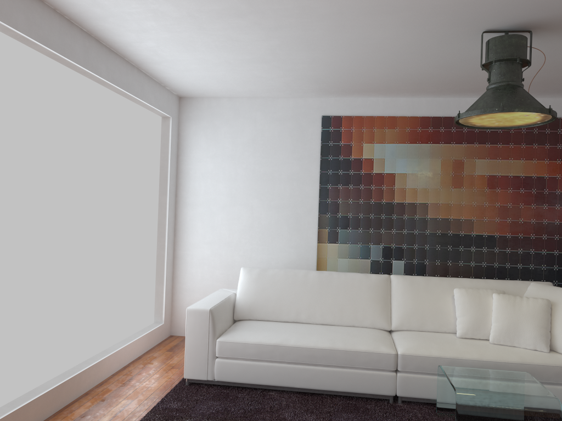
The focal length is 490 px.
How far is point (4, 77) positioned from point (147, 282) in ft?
10.0

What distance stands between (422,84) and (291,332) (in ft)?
7.99

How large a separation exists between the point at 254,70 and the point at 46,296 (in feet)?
12.9

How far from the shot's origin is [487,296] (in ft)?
12.4

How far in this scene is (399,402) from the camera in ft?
11.1

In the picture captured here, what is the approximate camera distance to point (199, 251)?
5.08 m

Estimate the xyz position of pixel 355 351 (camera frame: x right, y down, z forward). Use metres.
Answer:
(0.52, 0.99, 3.43)

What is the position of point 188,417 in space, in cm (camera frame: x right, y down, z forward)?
(-58, 130, 304)

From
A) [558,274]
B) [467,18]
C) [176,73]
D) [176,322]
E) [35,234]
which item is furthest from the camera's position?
[35,234]

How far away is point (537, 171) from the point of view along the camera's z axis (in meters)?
4.62

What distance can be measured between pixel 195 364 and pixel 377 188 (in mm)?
2424

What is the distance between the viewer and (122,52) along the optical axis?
3724 mm

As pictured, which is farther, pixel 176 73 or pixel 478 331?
pixel 176 73

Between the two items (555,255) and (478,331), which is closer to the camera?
(478,331)

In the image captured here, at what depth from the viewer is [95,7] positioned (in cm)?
290

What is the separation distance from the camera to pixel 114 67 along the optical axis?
3.71 metres

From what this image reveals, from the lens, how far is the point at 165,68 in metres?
4.10

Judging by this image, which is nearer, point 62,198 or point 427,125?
point 427,125

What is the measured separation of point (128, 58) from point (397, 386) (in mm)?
3190

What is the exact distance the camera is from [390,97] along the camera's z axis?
4.80 m

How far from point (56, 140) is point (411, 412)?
5.27 m

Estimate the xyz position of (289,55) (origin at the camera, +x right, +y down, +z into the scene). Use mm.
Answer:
(64, -1162, 3634)

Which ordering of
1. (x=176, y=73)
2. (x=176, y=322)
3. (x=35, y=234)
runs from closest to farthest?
(x=176, y=73), (x=176, y=322), (x=35, y=234)
